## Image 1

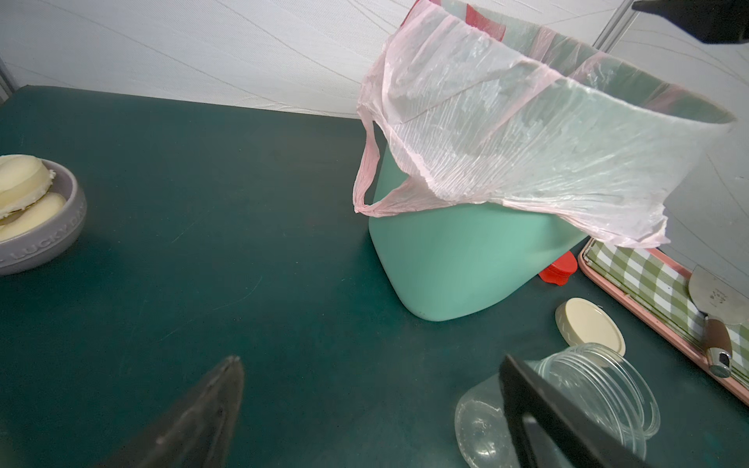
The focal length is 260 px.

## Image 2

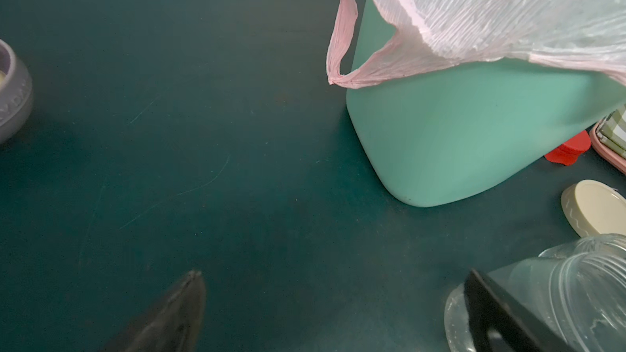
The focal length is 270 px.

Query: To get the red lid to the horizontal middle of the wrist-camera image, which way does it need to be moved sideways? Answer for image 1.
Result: Left.
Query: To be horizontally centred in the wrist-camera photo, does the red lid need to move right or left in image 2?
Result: Left.
